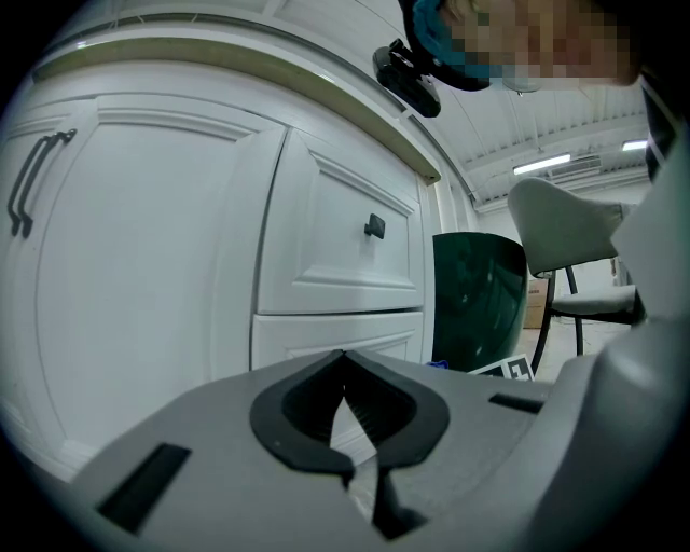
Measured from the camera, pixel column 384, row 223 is twenty-two centimetres away.
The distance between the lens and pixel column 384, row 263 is twenty-four centimetres.
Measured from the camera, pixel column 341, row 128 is twenty-one centimetres away.
